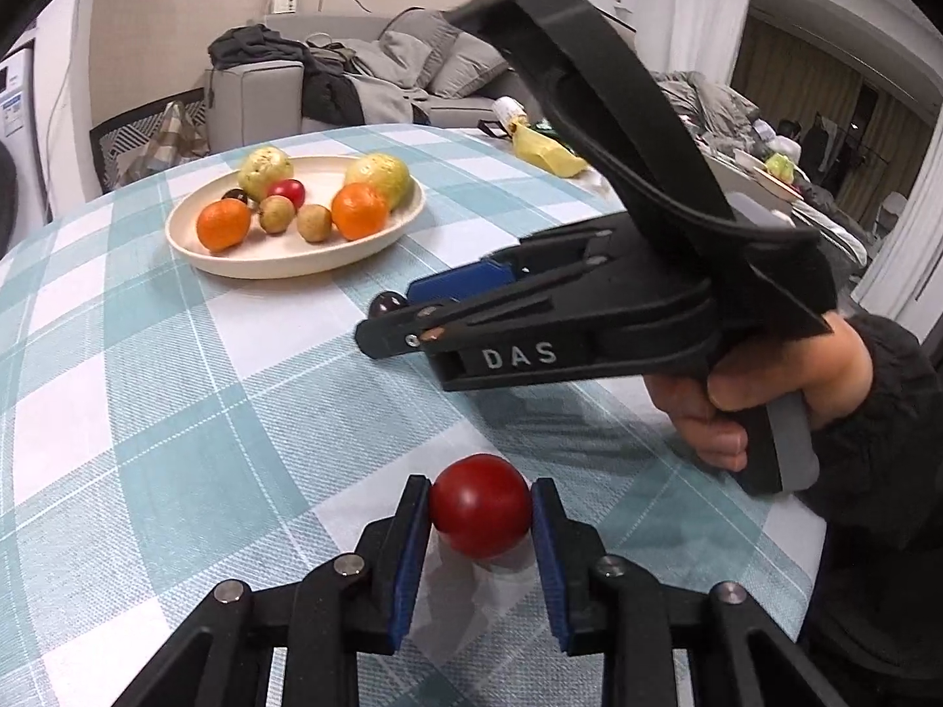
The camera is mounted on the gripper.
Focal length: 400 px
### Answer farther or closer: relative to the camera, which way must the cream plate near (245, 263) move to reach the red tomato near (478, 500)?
closer

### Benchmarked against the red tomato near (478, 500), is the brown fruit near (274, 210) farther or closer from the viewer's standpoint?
farther

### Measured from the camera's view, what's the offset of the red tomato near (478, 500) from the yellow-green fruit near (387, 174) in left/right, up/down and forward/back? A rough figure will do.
right 78 millimeters; down 209 millimeters; back 184 millimeters

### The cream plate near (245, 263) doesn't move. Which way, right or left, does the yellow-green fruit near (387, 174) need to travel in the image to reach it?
left

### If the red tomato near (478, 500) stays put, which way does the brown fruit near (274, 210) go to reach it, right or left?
right

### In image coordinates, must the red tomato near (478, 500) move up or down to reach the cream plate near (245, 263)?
up

